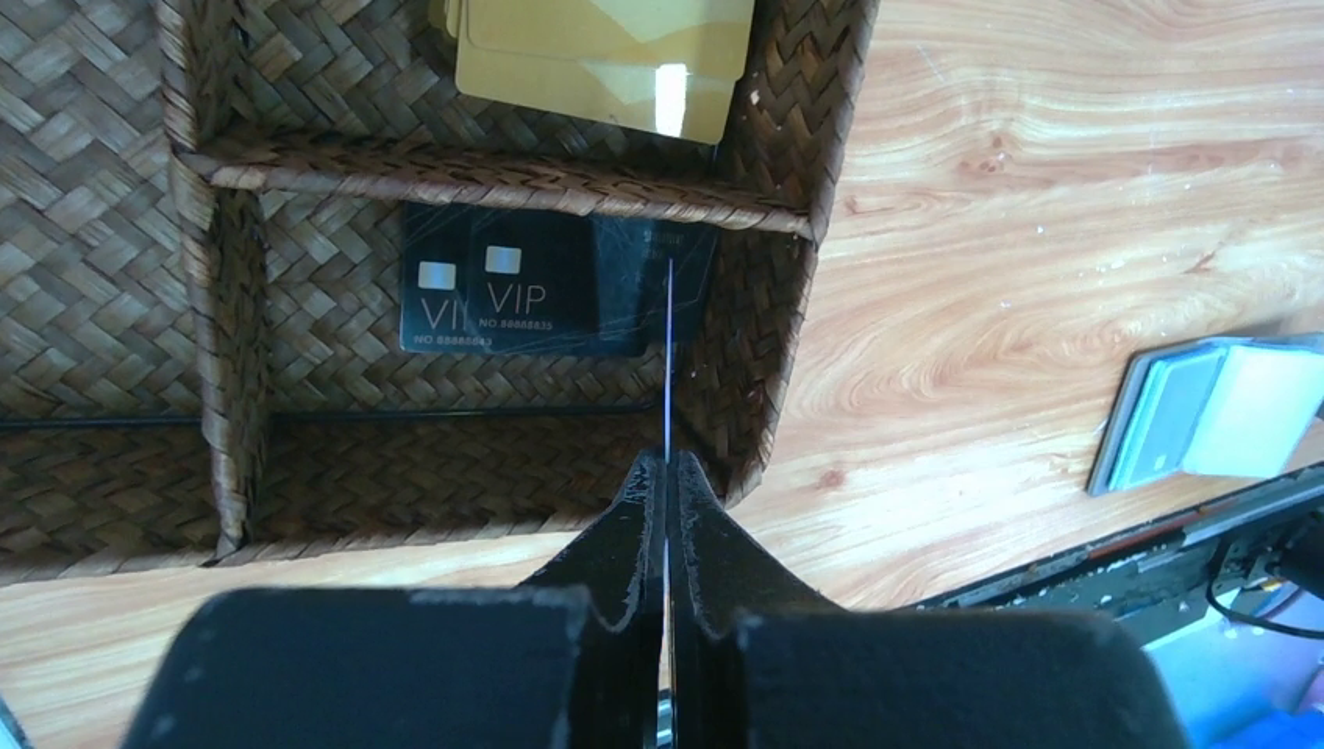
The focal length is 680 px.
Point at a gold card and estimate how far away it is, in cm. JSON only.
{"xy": [626, 31], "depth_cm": 19.8}
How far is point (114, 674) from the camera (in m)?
0.250
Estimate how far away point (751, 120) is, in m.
0.222
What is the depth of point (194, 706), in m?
0.030
